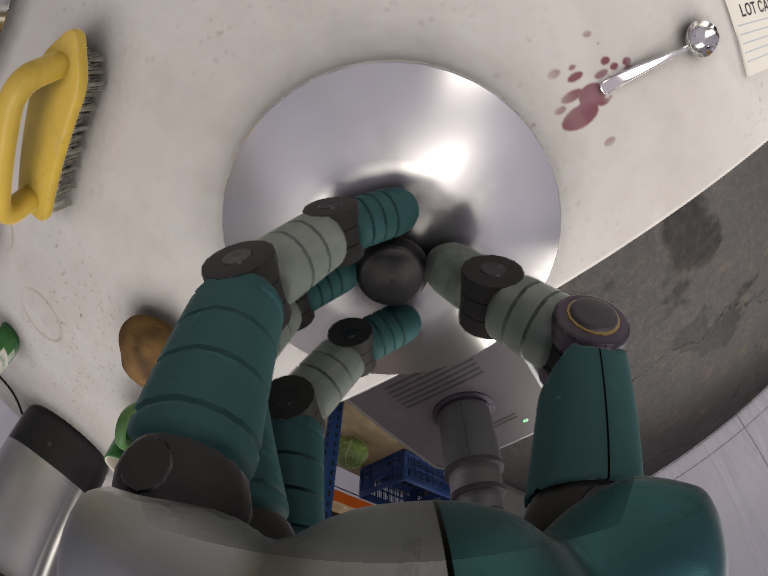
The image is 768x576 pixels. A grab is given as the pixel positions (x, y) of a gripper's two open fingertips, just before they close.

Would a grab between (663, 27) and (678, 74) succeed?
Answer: Yes

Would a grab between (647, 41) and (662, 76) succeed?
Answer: Yes

